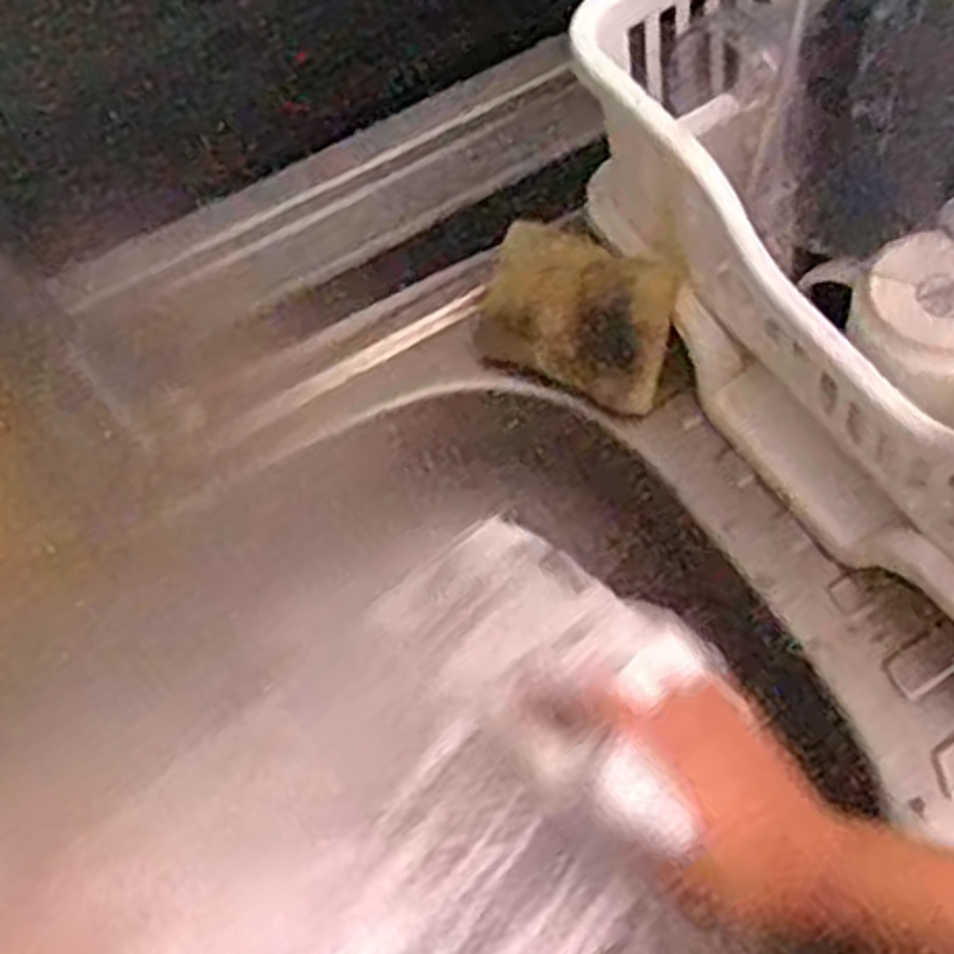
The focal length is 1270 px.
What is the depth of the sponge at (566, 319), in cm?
70.3
